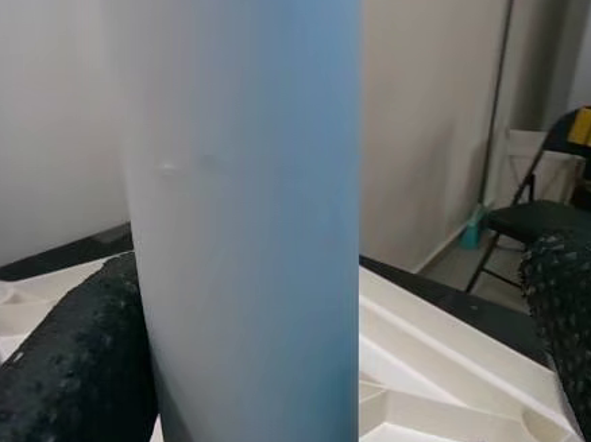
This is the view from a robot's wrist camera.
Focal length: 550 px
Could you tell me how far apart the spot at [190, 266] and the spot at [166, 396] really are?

2.3 cm.

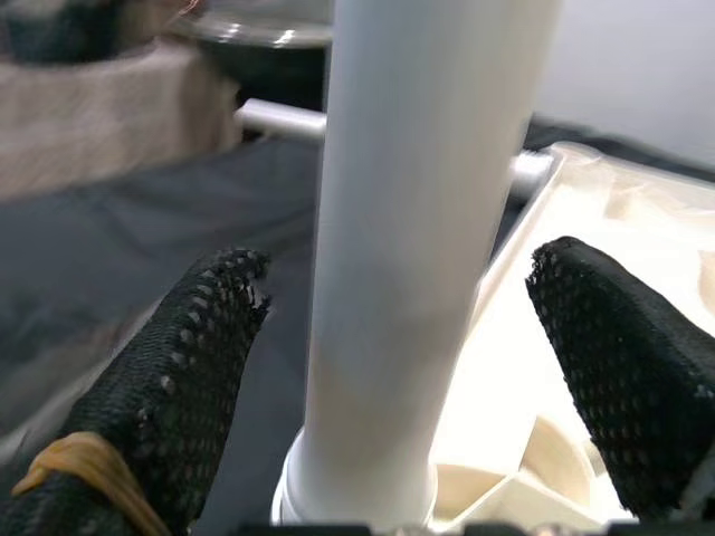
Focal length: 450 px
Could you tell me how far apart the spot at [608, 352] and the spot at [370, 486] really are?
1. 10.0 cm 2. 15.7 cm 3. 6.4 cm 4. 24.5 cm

3

